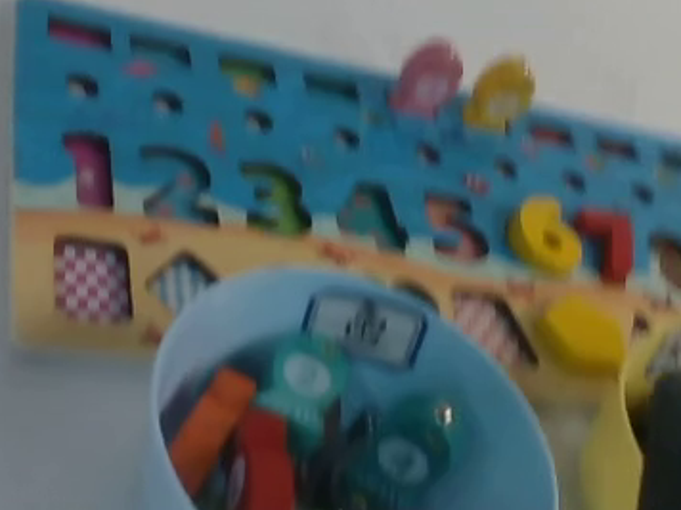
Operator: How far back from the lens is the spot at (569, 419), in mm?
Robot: About 420 millimetres.
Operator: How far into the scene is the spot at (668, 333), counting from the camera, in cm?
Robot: About 40.6 centimetres.
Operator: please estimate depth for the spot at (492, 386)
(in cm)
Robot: About 35.6 centimetres.
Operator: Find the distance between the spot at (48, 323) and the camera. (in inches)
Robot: About 13.8 inches.
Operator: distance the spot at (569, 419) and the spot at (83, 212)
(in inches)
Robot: About 7.3 inches.
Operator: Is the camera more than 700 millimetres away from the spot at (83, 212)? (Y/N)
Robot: N.
